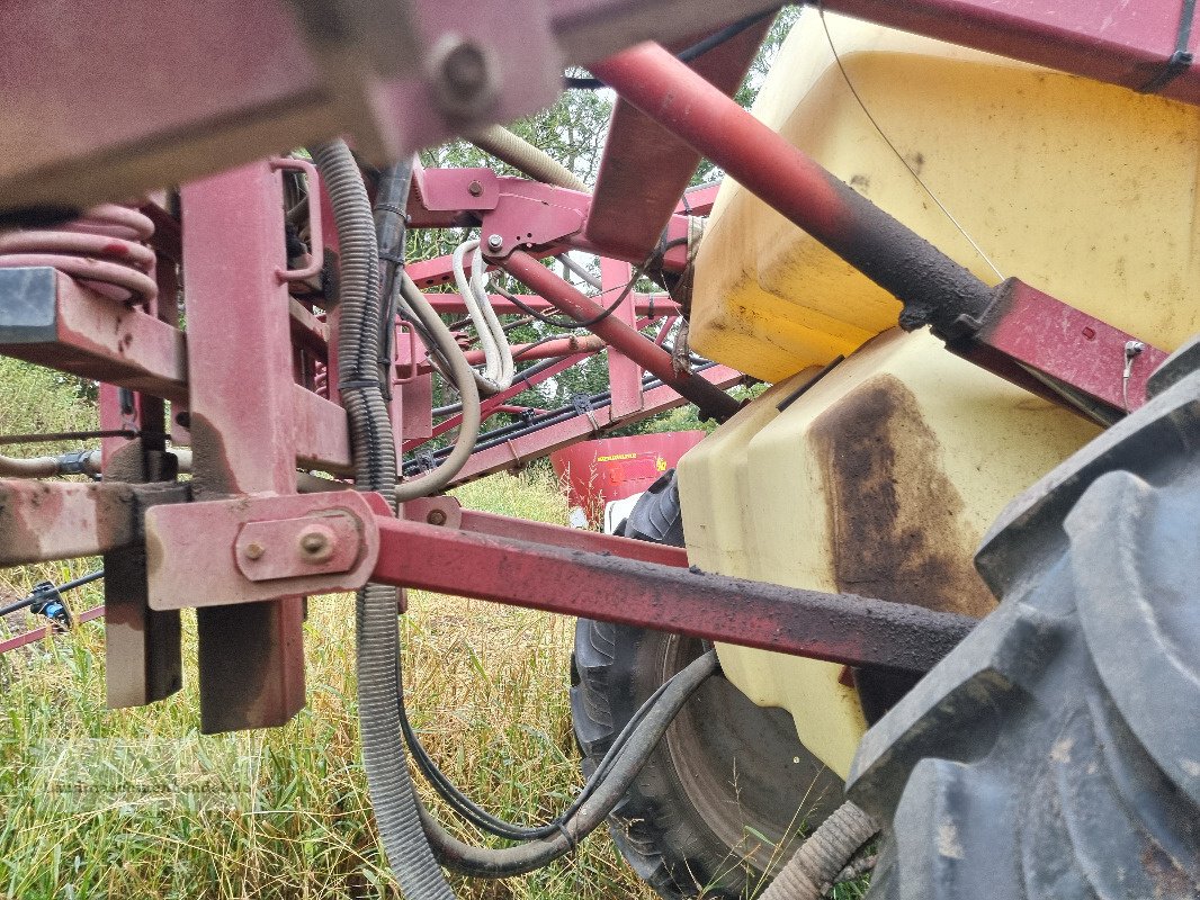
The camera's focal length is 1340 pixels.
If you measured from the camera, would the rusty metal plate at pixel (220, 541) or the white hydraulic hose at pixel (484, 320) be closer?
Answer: The rusty metal plate.
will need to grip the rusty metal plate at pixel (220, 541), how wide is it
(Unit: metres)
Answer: 0.120 metres.
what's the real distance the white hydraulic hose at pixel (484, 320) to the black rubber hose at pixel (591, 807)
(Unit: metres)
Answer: 0.998 metres.
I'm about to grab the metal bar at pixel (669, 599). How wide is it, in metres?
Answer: 0.069 metres.
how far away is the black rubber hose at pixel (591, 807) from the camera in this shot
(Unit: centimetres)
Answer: 212.0 centimetres.
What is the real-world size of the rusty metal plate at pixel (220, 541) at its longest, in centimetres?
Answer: 26.6 centimetres.
